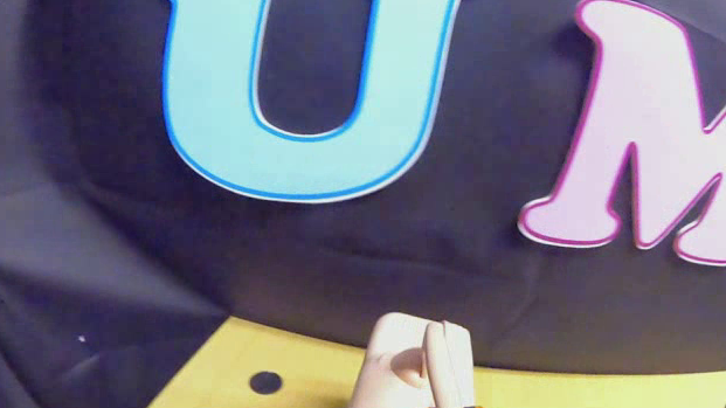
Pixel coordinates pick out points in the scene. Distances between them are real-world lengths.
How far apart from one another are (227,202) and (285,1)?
0.272 metres

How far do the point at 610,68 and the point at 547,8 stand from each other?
8.5 cm

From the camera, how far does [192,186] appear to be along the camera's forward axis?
0.452 metres

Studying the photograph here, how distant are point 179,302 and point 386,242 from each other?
1.349 feet

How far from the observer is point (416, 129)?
1.127ft

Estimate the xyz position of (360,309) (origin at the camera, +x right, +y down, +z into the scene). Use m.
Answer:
(-0.007, 0.166, 0.507)

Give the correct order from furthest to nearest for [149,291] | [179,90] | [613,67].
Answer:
[149,291] → [179,90] → [613,67]

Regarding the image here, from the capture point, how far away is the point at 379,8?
11.63 inches

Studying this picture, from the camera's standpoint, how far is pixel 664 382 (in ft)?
1.461

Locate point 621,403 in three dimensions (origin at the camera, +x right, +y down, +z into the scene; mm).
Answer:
(409, 378, 423)

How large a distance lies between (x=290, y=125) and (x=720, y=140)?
450 mm

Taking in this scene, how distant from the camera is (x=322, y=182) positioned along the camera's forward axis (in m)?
0.391

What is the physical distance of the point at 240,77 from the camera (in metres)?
0.354

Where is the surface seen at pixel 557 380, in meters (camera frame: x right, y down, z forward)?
(0.312, 0.338, 0.499)

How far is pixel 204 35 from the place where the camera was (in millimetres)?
338

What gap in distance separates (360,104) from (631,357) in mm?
590

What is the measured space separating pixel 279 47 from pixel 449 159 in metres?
0.216

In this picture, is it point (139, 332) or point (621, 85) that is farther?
point (139, 332)

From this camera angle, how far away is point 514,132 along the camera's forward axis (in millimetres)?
330

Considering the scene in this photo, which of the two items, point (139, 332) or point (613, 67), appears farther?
point (139, 332)

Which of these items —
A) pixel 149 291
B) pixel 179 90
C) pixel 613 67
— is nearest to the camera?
pixel 613 67

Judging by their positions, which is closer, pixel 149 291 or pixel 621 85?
pixel 621 85

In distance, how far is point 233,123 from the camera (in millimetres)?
380
